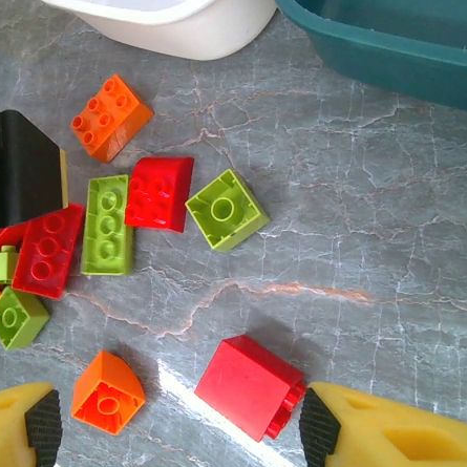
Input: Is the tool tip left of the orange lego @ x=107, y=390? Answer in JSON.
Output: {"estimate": false}
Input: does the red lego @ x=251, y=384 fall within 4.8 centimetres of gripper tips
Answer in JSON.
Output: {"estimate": false}
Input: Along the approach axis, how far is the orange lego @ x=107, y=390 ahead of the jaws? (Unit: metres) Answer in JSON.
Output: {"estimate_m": 0.110}
